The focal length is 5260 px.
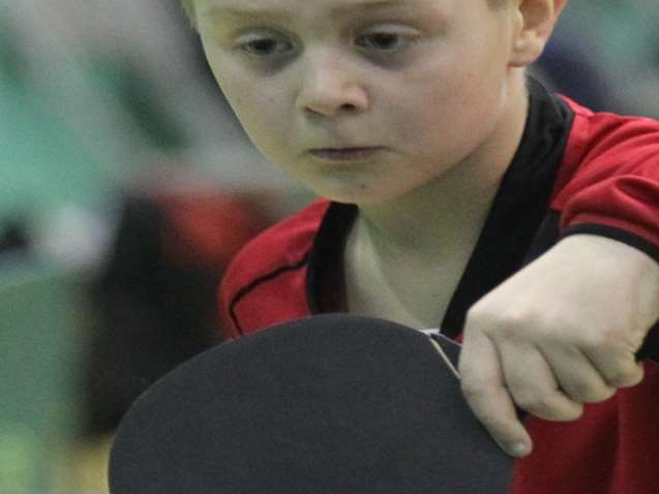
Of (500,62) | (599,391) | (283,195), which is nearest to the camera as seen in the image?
(599,391)

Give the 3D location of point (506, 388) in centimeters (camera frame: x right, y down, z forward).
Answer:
(9, 7, 254)

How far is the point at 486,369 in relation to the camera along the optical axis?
8.30ft

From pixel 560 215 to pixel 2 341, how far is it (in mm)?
6805

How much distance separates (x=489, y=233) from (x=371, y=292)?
193 millimetres

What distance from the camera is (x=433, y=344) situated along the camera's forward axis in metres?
2.71

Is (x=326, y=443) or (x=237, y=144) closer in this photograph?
(x=326, y=443)

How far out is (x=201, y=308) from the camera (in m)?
14.8

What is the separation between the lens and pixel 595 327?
245 cm

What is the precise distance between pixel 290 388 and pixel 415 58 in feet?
0.68

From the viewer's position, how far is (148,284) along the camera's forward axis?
1484 centimetres

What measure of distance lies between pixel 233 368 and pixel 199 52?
1487cm

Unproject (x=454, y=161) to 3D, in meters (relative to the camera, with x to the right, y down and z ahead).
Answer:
(0.07, -0.05, 2.99)

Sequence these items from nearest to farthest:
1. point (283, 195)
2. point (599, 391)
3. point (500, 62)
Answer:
point (599, 391), point (500, 62), point (283, 195)

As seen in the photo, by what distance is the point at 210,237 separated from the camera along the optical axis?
1500 centimetres

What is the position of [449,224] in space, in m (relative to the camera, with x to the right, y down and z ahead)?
(0.07, -0.01, 3.17)

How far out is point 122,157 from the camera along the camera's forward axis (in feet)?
55.5

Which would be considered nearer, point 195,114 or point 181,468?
point 181,468

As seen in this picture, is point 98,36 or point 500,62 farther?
point 98,36

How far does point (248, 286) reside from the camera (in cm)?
344

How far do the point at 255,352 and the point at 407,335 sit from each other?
0.11 m

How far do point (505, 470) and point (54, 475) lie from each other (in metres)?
7.88

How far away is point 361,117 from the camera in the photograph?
2852 mm
